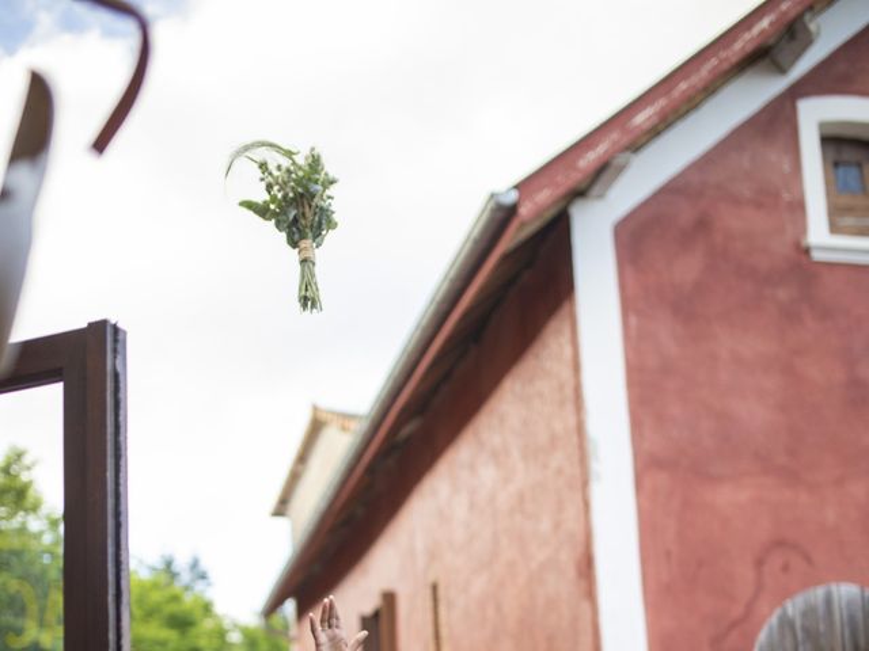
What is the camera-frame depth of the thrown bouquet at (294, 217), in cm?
309.0
